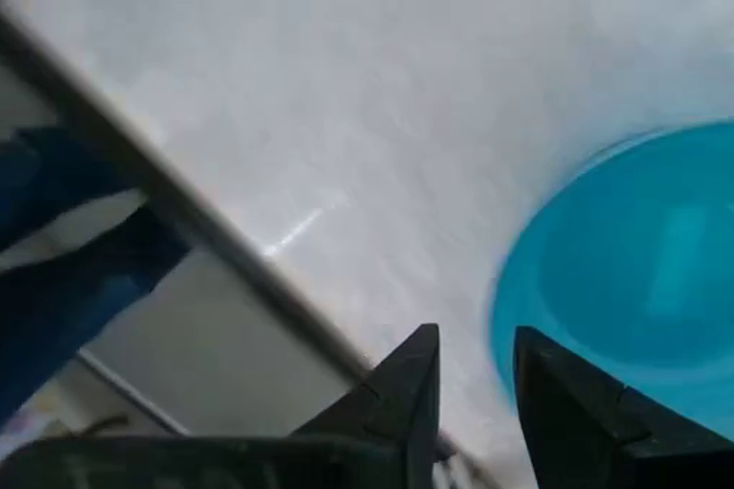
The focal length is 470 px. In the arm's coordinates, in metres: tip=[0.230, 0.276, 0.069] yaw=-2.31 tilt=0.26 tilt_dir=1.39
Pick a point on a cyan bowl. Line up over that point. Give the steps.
Cyan bowl: pixel (695, 275)
Going straight down, the gripper lands at: (502, 220)
Error right in the image ~ 0.071 m
Error up in the image ~ -0.015 m
Image right, in the arm's axes = (cos(yaw), sin(yaw)) = (cos(-2.31), sin(-2.31)) = (-0.674, -0.739)
Image up, in the arm's axes = (-sin(yaw), cos(yaw)) = (0.739, -0.674)
Move = error right * image right + error up * image up = 0.071 * (-0.674, -0.739) + (-0.015) * (0.739, -0.674) = (-0.059, -0.042) m
Goal = tip + move = (0.230, 0.276) + (-0.059, -0.042) = (0.171, 0.234) m
Length of the move = sqrt((-0.059)**2 + (-0.042)**2) = 0.072 m
Already lined up (within 0.02 m)? 0.072 >= 0.02, so no
